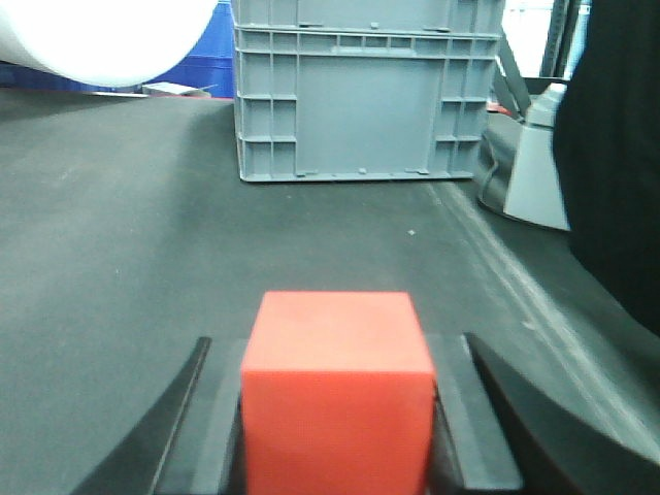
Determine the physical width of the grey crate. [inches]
8.8 in

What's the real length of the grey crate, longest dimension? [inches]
15.6 in

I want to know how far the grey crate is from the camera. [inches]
31.5 in

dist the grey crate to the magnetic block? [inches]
29.7 in

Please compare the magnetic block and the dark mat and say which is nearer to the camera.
The magnetic block

